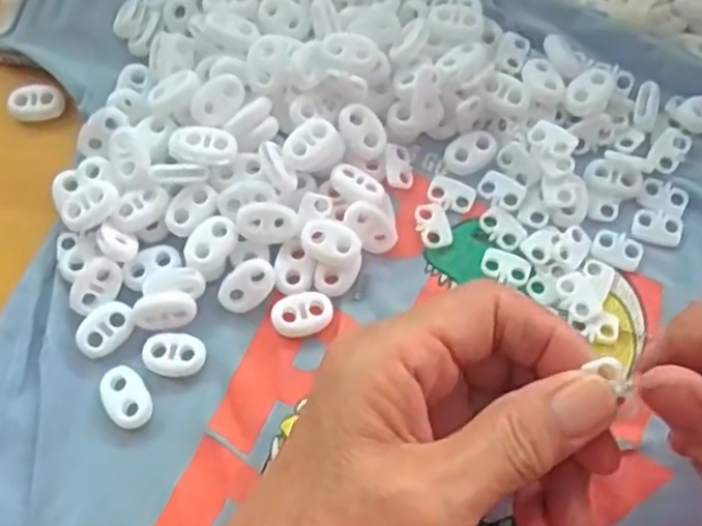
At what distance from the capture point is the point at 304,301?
0.910ft

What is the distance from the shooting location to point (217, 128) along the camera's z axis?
11.37 inches

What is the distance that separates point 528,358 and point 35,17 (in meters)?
0.250

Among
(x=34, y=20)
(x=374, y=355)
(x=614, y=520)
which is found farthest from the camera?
(x=34, y=20)

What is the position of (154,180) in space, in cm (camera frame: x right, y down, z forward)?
(-7.4, -3.1, 28.4)

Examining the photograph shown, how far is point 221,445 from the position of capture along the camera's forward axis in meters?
0.264

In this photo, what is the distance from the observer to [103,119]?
0.290 m

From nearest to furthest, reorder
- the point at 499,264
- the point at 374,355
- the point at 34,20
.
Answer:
the point at 374,355, the point at 499,264, the point at 34,20

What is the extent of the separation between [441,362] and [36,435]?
147 mm

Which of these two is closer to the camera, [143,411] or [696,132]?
[143,411]

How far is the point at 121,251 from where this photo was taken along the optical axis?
0.908 ft

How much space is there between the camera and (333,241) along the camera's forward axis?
27.7 cm

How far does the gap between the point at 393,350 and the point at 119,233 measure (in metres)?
0.125

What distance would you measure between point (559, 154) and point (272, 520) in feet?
0.576

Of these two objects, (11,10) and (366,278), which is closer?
(366,278)

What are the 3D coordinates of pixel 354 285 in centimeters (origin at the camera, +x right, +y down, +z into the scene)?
(0.1, 0.8, 28.4)

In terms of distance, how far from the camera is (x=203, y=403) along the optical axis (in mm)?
269

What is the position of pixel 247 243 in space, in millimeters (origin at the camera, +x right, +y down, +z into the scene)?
(-39, -7, 285)

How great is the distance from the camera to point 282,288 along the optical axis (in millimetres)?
280

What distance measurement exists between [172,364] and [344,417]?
9.1 cm

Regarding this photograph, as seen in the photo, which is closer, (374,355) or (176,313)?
(374,355)

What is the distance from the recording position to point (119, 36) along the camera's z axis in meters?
0.314

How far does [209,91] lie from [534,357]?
158mm
